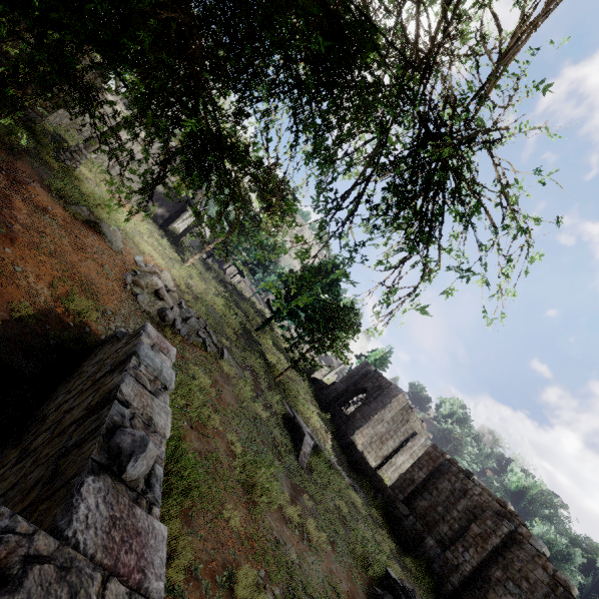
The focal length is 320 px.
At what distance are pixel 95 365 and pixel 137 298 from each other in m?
6.51

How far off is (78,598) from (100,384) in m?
2.97

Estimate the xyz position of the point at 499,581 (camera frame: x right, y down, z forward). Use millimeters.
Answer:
(9522, 13481, 15537)

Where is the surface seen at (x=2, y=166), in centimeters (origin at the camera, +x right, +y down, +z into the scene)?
(-909, -404, 960)

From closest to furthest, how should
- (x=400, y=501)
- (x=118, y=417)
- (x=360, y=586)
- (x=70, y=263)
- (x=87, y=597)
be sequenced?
(x=87, y=597), (x=118, y=417), (x=70, y=263), (x=360, y=586), (x=400, y=501)

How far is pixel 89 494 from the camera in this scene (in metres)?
2.00

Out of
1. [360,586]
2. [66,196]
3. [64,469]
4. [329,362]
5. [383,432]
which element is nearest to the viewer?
[64,469]

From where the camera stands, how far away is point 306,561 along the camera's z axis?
29.9ft

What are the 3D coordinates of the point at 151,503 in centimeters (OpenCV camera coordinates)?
(-115, 159, 247)

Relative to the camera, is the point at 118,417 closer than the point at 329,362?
Yes

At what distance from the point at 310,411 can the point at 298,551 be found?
543 inches

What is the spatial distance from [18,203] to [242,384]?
1047 cm

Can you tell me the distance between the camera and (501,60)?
4.51 feet

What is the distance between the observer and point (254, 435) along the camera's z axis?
1235cm

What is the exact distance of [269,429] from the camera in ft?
46.4

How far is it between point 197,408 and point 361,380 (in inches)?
912

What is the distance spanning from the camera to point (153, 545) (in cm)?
213

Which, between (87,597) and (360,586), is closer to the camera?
(87,597)

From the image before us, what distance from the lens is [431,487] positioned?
20635 millimetres

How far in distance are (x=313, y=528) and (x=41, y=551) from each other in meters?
11.0

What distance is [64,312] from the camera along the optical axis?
7.72 meters

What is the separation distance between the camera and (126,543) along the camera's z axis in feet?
6.43

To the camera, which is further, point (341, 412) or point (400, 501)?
point (341, 412)
